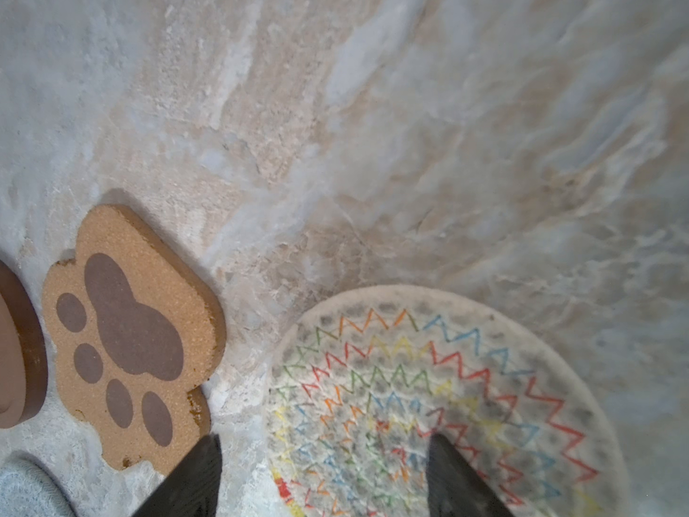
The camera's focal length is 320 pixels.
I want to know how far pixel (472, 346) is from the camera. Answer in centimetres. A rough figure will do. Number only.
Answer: 9
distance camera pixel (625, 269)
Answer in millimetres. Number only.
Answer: 82
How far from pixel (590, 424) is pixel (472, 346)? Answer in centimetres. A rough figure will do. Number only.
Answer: 3
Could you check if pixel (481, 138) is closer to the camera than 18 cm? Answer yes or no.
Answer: yes
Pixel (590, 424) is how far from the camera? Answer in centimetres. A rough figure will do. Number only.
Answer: 9
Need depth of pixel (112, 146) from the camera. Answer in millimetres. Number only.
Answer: 132
